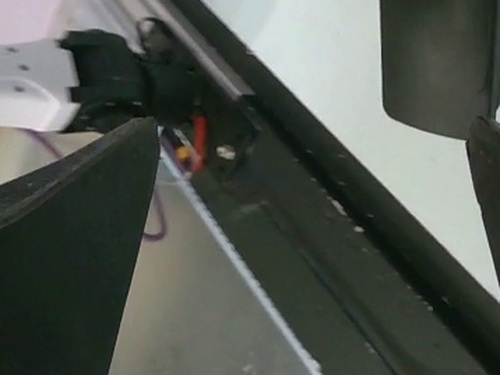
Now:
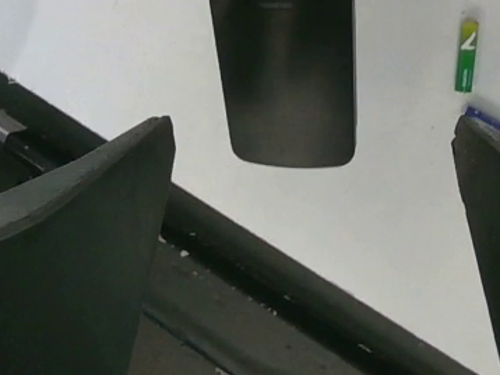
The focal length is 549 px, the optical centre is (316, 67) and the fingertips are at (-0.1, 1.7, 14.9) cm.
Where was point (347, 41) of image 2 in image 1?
[489, 15]
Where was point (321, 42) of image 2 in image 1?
[466, 13]
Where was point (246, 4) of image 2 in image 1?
out of view
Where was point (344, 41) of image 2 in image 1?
[486, 14]
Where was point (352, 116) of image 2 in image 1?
[490, 95]
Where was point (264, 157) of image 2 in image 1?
[408, 117]
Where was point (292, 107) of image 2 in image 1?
[436, 73]
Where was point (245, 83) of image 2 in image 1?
[398, 46]
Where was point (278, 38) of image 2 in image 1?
[430, 5]
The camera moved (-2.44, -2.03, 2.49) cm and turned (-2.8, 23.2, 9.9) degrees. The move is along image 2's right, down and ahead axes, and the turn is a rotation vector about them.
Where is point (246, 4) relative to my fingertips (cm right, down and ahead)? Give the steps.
In image 1: out of view, so can't triangulate
Estimated depth ≈ 14.1 cm
Right of the camera = (x - centre x) × depth / focal length = (246 - 316) × 14.1 / 549 = -1.8 cm
Down from the camera = (y - centre y) × depth / focal length = (4 - 67) × 14.1 / 549 = -1.6 cm
Offset = (right, down, depth) - fingertips = (-1.8, -1.6, 14.1) - (-0.1, 1.7, 14.9) = (-1.7, -3.3, -0.8) cm
Between the fingers? no
